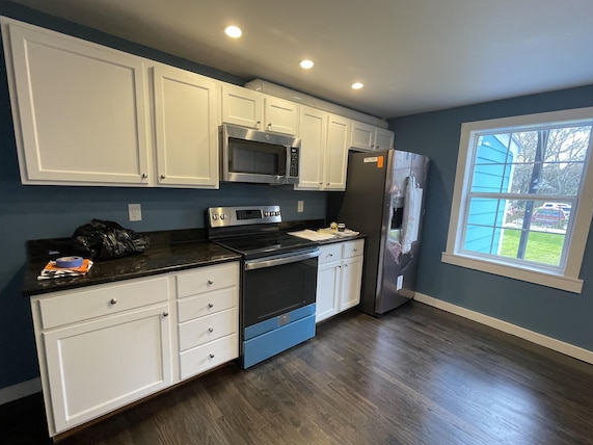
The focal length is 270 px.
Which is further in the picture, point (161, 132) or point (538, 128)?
point (538, 128)

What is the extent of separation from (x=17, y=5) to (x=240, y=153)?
1.49 m

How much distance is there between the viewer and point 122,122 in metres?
1.68

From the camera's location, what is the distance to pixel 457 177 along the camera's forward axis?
3217mm

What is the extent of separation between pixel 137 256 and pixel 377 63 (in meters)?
2.30

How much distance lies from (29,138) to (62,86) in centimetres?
34

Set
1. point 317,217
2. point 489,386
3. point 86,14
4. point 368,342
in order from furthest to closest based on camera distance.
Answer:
point 317,217, point 368,342, point 489,386, point 86,14

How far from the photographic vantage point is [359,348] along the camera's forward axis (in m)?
2.43

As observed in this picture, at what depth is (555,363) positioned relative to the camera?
7.85ft

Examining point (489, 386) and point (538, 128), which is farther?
point (538, 128)

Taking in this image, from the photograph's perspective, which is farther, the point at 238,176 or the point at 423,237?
the point at 423,237

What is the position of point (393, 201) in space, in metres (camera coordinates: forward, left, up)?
(2.88, -1.02, 0.22)

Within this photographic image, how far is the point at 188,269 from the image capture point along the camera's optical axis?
1701mm

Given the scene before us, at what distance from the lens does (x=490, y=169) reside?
3124mm

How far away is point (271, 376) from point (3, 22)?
2.59 meters

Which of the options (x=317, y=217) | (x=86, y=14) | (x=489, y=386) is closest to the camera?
(x=86, y=14)

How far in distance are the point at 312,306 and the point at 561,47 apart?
257 centimetres

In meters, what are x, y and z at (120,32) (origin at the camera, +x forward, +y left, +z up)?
(1.83, 1.19, 1.28)

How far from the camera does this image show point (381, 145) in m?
3.59

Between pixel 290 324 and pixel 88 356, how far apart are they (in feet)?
4.63

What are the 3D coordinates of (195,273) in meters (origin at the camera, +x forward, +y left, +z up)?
(1.74, 0.67, -0.34)

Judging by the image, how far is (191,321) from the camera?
5.78 ft

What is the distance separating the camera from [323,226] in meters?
3.46
